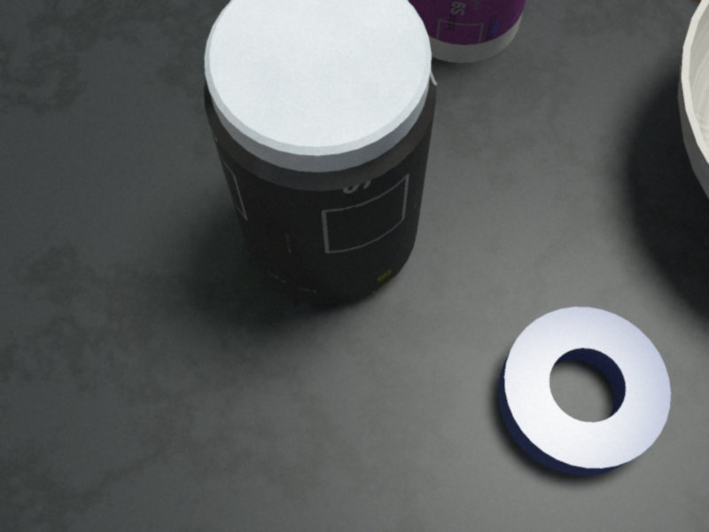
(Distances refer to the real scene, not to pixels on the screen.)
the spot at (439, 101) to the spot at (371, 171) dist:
0.16 m
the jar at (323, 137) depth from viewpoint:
0.28 m
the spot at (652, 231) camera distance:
0.41 m
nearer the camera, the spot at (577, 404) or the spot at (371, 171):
the spot at (371, 171)
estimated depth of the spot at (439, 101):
0.44 m
